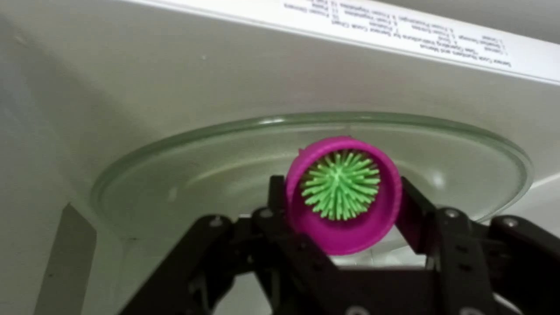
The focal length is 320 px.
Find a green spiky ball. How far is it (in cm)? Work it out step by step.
Pixel: (339, 184)
Endpoints: (302, 196), (378, 175)
Size in the image = √((378 − 302)² + (196 − 175)²) = 79 px
Real size ≈ 3.9 cm
Distance from the camera = focal length × real size / size in the image = 320 × 3.9 / 79 = 15.8 cm
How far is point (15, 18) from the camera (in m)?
0.13
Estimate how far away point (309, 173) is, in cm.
15.8
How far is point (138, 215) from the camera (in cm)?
29.4
